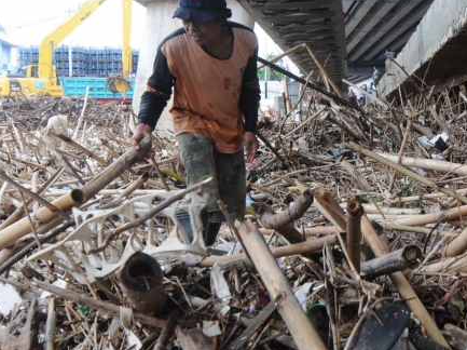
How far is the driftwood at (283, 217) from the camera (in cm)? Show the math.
Edge pixels: (259, 210), (307, 210)
True size: about 20.9 cm
Size in pixels = 307 - 259 = 48 px
Focal length: about 560 px
Depth = focal length * true size / size in pixels = 560 * 20.9 / 48 = 243.8 cm
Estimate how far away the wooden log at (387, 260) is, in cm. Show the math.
Edge pixels: (360, 274), (421, 251)
True size: about 26.1 cm
Size in pixels = sqrt((421 - 360)^2 + (274 - 251)^2) = 65 px
Depth = focal length * true size / size in pixels = 560 * 26.1 / 65 = 224.9 cm
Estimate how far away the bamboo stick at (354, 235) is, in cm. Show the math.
Edge pixels: (356, 197), (354, 268)
True size: about 28.0 cm
Size in pixels = sqrt((356 - 354)^2 + (268 - 197)^2) = 71 px
Depth = focal length * true size / size in pixels = 560 * 28.0 / 71 = 220.8 cm
